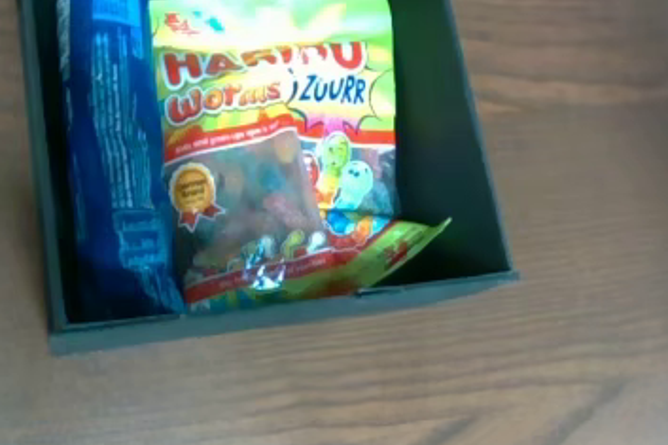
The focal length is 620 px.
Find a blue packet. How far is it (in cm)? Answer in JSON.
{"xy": [114, 135], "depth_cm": 26.8}
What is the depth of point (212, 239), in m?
0.299
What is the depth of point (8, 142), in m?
0.299
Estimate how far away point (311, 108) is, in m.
0.325
